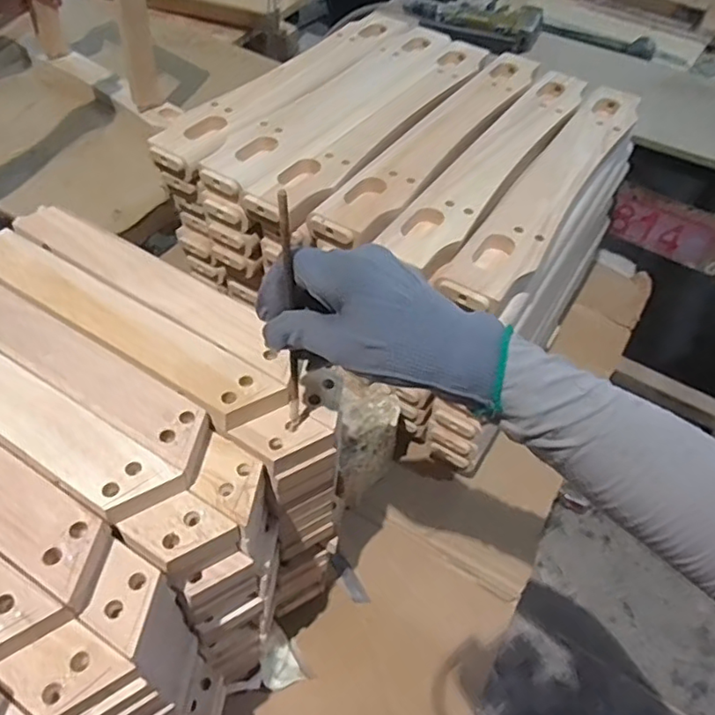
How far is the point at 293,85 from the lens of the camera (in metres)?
0.77

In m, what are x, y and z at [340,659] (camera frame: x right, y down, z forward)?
(-0.018, 0.313, 0.609)

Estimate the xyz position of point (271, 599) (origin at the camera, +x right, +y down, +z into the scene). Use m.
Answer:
(-0.082, 0.232, 0.563)

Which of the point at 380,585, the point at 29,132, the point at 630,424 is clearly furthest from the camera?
the point at 29,132

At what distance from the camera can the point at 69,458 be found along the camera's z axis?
363 millimetres

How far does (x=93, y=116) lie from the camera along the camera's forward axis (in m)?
1.08

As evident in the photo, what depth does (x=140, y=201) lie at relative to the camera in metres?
0.92

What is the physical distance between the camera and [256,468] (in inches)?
15.53

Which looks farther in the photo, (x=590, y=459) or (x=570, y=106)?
(x=570, y=106)

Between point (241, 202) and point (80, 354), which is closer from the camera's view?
point (80, 354)

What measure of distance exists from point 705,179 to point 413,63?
0.59m

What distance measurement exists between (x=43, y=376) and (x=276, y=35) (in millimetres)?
1424

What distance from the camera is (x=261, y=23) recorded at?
4.837 ft

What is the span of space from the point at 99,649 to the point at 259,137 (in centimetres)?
55.4

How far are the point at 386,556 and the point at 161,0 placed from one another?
143.7 centimetres

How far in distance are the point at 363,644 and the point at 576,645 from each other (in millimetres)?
951

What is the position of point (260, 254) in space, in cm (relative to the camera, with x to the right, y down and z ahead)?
(-11.2, -11.8, 67.3)

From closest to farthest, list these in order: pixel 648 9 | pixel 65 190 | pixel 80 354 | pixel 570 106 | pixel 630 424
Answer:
pixel 630 424, pixel 80 354, pixel 570 106, pixel 65 190, pixel 648 9

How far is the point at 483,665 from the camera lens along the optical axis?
617 millimetres

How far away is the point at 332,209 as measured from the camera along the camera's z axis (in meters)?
0.60

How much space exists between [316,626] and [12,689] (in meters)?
0.37

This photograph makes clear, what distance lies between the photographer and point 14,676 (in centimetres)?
30.5

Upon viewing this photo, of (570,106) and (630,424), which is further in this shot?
(570,106)
